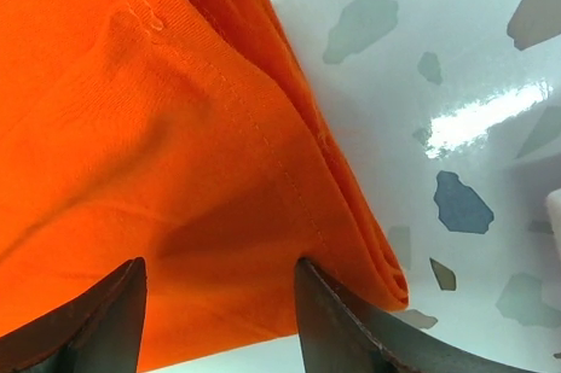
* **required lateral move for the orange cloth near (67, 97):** left
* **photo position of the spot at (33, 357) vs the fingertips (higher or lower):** lower
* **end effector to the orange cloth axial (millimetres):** 36
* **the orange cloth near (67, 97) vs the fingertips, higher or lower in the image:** higher
